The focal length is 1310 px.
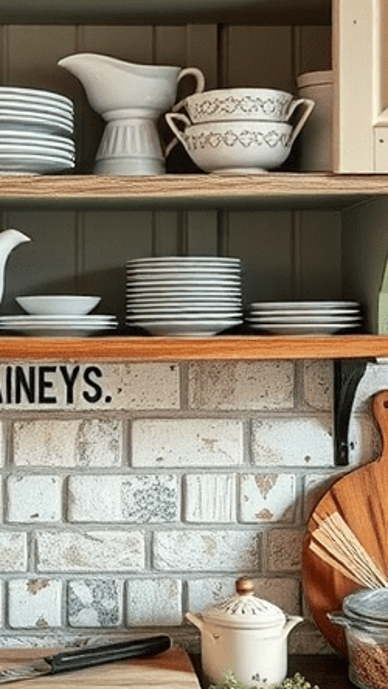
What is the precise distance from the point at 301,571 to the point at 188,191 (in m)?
0.71

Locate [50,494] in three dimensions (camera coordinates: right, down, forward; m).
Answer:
(-0.25, 0.26, 2.24)

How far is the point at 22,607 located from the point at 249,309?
64cm

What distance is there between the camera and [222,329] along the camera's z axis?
2089 mm

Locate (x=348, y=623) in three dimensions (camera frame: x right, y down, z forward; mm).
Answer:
(234, 423, 2018)

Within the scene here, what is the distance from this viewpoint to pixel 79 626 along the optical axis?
88.3 inches

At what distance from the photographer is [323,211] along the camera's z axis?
7.52 feet

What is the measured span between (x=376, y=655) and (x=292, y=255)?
695 mm

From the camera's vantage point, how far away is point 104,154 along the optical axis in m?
2.06

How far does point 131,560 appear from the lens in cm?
225

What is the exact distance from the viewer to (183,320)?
203 cm

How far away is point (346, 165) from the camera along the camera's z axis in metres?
1.97

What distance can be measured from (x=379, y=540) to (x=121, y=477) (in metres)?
0.45

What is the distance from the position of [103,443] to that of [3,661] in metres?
0.42

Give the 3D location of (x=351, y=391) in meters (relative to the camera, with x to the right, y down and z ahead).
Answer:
(0.26, 0.08, 2.23)

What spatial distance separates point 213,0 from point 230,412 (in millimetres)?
688

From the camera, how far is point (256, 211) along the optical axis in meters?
2.28

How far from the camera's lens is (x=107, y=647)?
2.05 m
